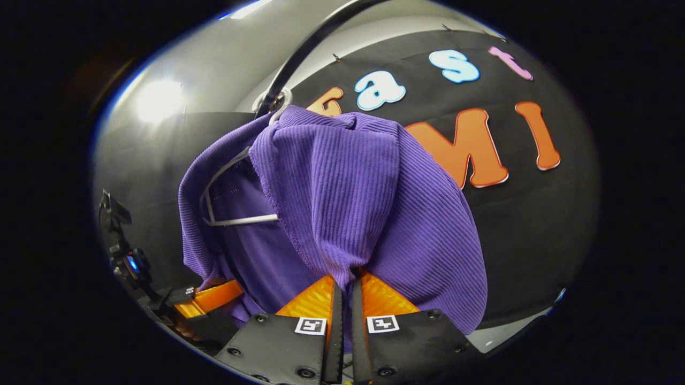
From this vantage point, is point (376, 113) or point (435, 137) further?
point (376, 113)

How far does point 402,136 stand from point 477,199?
561 mm

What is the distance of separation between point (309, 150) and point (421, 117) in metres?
0.621

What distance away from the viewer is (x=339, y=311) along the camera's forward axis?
7.6cm

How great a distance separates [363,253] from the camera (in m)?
0.114

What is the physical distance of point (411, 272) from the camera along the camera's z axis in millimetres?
116

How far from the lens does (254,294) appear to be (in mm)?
184

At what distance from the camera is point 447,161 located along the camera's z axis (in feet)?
1.716

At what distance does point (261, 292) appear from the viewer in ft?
0.617

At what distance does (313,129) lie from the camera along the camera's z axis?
0.132 metres

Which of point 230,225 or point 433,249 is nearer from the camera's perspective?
point 433,249

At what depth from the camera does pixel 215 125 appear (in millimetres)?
652

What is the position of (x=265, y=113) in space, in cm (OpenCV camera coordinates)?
(-11.4, -13.7, 20.2)

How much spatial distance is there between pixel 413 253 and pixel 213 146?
0.821ft

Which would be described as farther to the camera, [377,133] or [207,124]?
[207,124]

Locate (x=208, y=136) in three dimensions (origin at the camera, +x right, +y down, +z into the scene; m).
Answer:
(-0.682, -0.344, 0.611)

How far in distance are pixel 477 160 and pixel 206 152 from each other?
2.360 feet

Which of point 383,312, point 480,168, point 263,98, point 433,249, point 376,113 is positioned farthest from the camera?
point 376,113

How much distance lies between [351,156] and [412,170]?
0.050 meters

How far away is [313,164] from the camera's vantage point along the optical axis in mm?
127

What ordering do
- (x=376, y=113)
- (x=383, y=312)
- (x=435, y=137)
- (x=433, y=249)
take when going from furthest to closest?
(x=376, y=113) → (x=435, y=137) → (x=433, y=249) → (x=383, y=312)

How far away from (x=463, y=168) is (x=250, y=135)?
0.628 meters

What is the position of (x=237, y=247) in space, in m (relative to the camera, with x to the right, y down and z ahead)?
(-0.151, 0.083, 0.201)
